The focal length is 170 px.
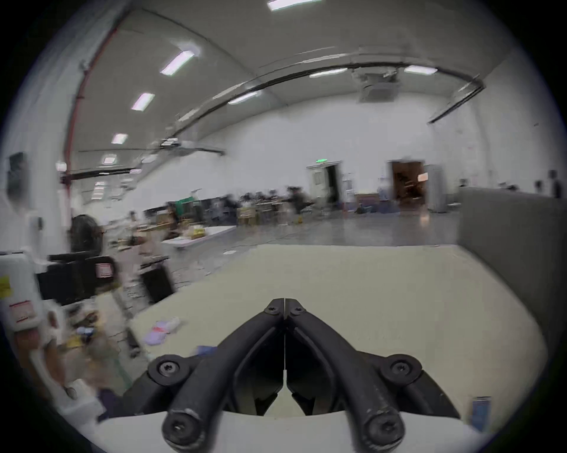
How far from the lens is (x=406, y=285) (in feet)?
2.280

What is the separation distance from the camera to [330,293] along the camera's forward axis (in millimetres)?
796

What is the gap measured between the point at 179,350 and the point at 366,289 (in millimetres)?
915

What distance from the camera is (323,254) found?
1311mm

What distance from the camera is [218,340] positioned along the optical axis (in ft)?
1.779

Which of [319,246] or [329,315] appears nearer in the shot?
[329,315]

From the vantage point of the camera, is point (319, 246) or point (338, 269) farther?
point (319, 246)

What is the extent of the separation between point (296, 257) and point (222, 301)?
0.697 meters

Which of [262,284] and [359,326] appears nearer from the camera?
[359,326]

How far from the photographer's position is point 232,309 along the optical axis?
2.454ft

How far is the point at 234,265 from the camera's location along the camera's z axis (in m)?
1.316

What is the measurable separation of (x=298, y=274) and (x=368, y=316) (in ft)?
1.795

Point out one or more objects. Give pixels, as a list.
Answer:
- shirt (205, 350)

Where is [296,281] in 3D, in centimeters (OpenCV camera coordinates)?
(7.7, 32.7, 96.6)

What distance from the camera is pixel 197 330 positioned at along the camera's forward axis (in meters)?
0.588

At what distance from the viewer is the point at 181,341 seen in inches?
20.20

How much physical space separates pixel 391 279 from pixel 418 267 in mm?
249

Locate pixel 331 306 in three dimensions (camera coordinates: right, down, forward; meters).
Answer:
(0.219, 0.363, 0.692)
